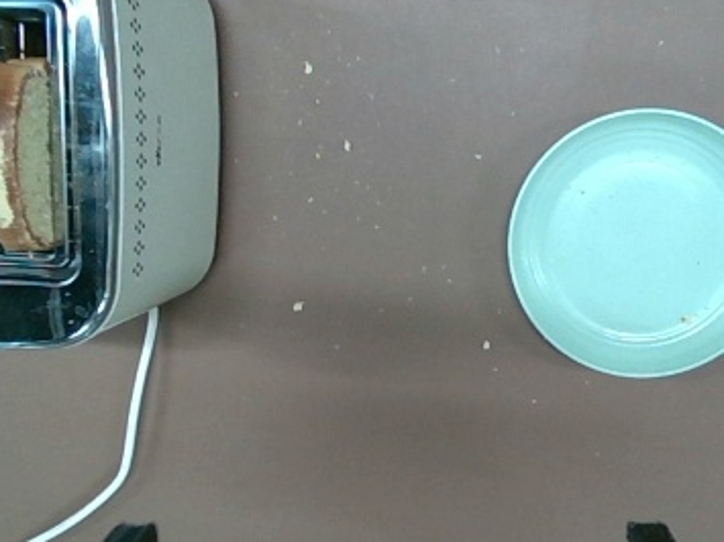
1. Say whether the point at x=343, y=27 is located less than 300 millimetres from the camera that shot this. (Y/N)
N
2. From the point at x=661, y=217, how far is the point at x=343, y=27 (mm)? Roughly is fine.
275
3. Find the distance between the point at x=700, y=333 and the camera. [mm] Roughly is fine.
568
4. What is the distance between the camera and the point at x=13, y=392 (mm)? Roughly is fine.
692
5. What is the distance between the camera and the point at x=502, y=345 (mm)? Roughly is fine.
608
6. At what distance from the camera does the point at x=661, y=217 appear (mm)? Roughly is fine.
563
